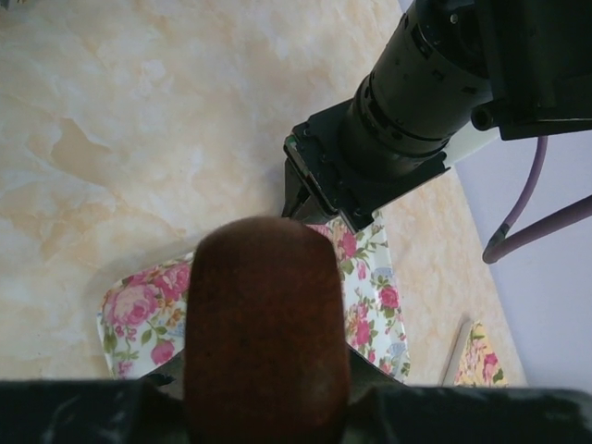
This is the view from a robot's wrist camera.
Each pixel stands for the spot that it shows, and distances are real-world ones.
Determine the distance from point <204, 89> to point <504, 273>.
63.0 cm
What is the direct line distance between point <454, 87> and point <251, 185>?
18.3 cm
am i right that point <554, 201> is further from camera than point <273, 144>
yes
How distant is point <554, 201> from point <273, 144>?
46.1 cm
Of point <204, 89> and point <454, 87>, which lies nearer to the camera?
point <454, 87>
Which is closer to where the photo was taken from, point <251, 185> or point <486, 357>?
point <251, 185>
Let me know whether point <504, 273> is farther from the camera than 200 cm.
no
